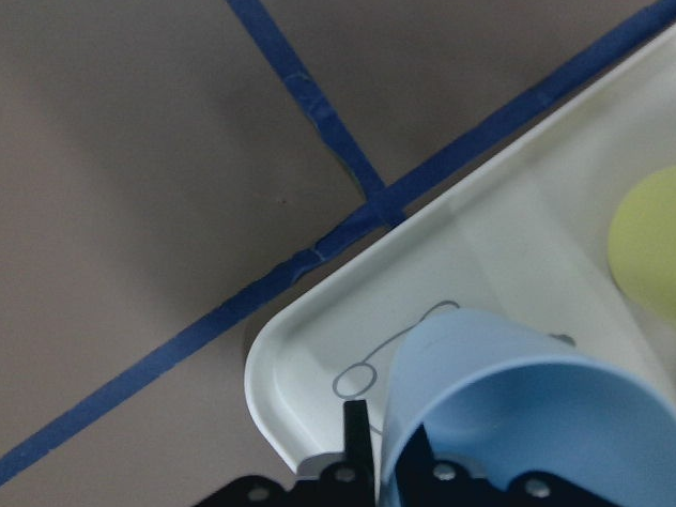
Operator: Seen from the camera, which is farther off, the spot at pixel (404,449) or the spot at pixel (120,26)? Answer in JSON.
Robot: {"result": "spot at pixel (120,26)"}
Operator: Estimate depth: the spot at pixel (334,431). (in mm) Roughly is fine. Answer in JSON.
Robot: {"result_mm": 196}
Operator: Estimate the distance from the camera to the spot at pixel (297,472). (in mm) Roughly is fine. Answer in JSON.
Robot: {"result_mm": 118}
